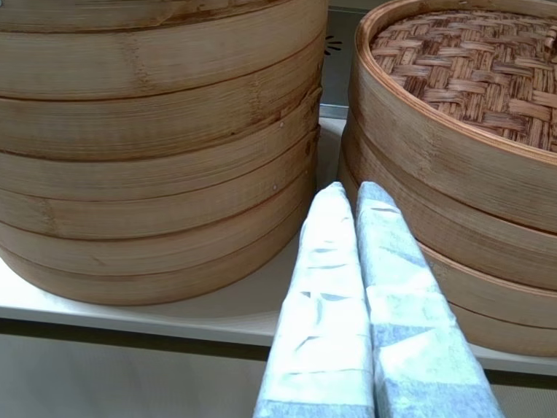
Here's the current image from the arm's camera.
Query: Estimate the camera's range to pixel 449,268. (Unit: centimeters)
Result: 28 cm
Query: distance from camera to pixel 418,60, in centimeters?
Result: 31 cm
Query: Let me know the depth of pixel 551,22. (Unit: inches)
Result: 14 in
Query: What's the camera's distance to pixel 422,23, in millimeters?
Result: 359 mm
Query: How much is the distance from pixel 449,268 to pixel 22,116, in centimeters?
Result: 24 cm
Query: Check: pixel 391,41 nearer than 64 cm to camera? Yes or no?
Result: yes
